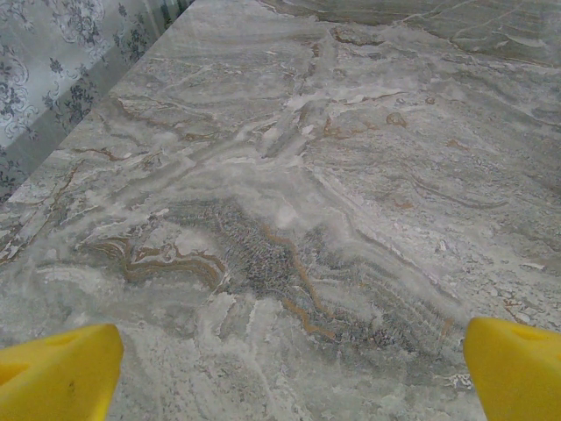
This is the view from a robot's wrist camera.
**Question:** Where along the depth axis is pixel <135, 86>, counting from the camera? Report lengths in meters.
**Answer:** 0.293 meters

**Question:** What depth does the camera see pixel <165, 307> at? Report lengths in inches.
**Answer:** 6.5 inches

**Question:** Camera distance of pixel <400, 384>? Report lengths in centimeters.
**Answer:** 13.7 centimeters

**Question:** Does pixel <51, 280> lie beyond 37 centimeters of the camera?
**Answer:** No

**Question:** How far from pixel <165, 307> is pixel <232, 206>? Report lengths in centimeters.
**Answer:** 6.7 centimeters

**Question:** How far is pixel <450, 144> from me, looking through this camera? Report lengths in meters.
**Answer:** 0.219 meters

